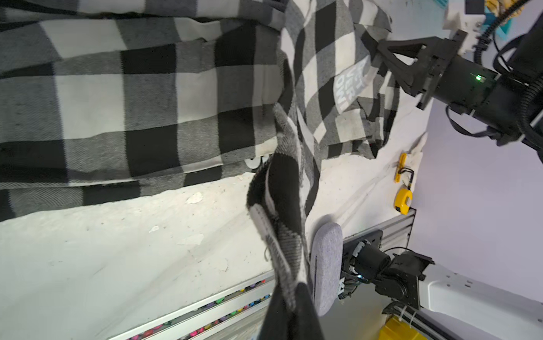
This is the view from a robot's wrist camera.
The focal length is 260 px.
1. Is pixel (451, 206) nearer to the camera than pixel (393, 130), or the other way round?
Pixel (393, 130) is closer.
2. Find out if pixel (12, 216) is farther than 10 cm from the camera
Yes
3. Which is nearest the camera out of pixel (175, 75) and pixel (468, 225)?
It looks like pixel (175, 75) is nearer.
4. Is pixel (460, 31) more distant from the camera than 20 cm?
Yes
5. Please report the distance between the lens and pixel (4, 240). Round it.
The camera is 21 cm from pixel (4, 240).
